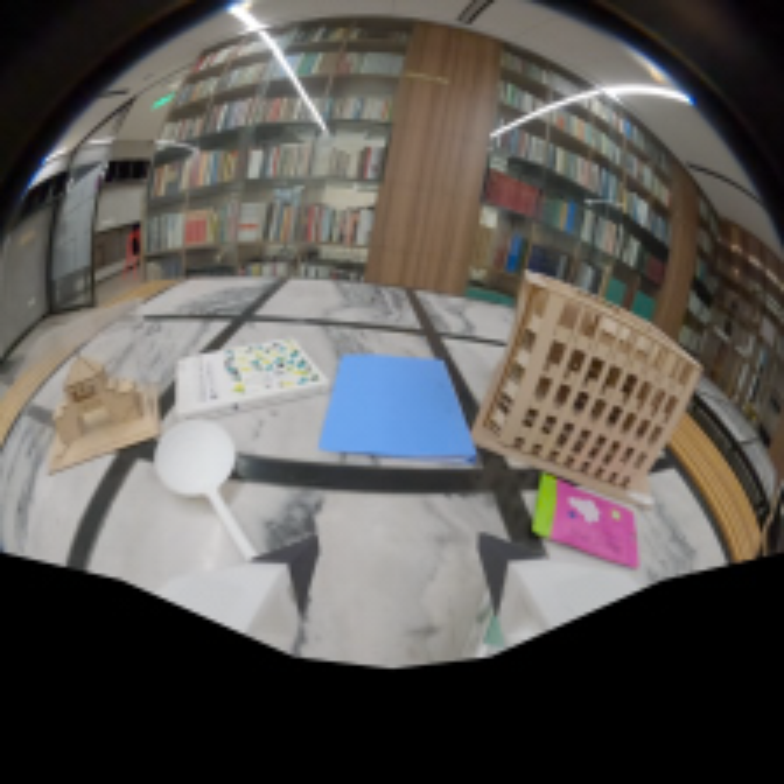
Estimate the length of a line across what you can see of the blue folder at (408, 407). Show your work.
Physical size ≈ 23.4 cm
Endpoints: (330, 401), (459, 412)
Apparent size = √((459 - 330)² + (412 - 401)²) = 129 px
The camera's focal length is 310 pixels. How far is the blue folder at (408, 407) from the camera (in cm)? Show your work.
Distance = focal length × physical size / apparent size = 310 × 23.4 / 129 = 56.2 cm
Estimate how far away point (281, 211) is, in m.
1.742
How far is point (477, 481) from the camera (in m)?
0.423
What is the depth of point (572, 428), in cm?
42.8
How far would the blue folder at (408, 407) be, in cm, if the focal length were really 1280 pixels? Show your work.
Distance = focal length × physical size / apparent size = 1280 × 23.4 / 129 = 232.2 cm
